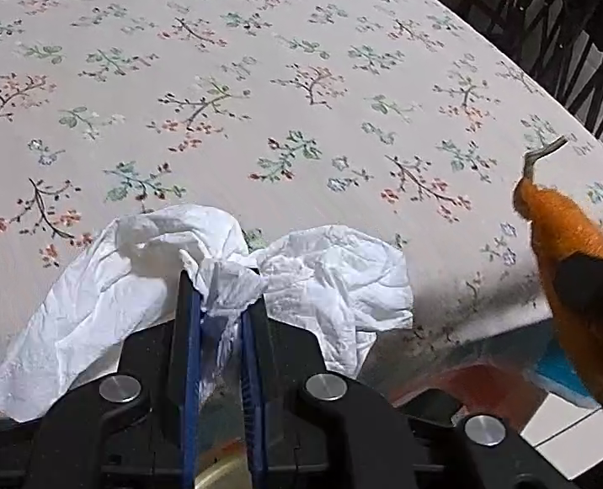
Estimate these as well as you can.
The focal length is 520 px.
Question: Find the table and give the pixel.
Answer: (179, 79)

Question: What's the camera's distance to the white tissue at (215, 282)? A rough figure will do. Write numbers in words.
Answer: four inches

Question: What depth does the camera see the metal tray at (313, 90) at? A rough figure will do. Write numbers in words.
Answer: not in this picture

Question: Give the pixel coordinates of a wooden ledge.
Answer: wooden ledge not visible

